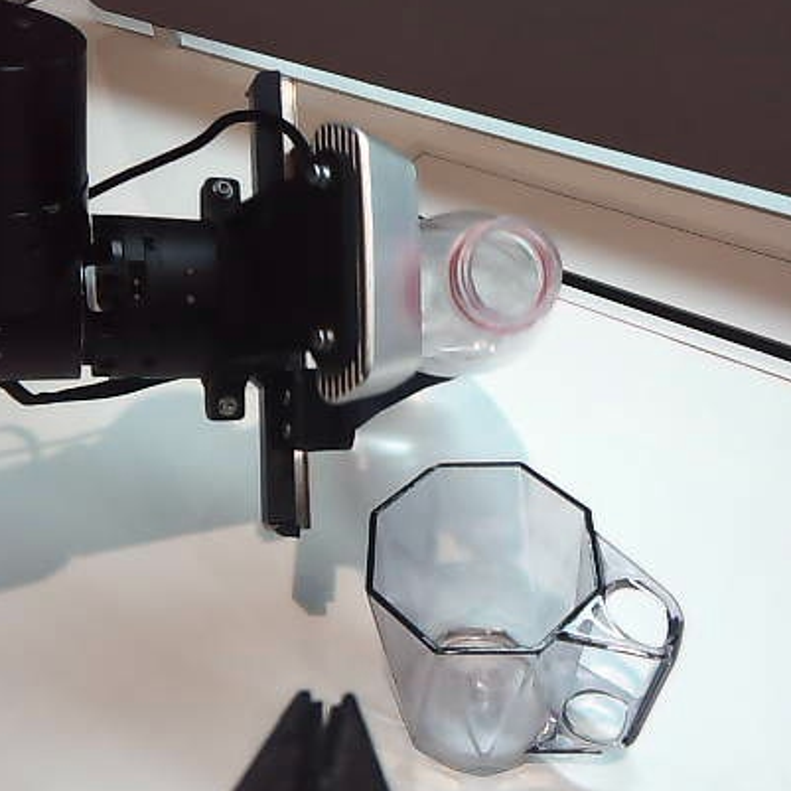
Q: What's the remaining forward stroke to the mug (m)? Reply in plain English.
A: 0.201 meters from the fingertips.
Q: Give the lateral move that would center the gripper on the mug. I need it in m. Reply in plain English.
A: It's 0.042 meters right.
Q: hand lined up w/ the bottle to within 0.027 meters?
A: Nope
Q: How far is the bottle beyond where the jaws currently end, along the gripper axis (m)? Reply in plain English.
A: 0.181 meters or so.
